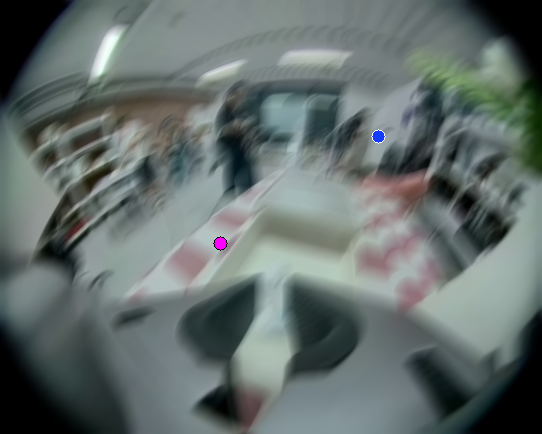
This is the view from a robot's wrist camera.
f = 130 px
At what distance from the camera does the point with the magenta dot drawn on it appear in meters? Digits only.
0.26

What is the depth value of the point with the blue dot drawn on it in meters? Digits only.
2.62

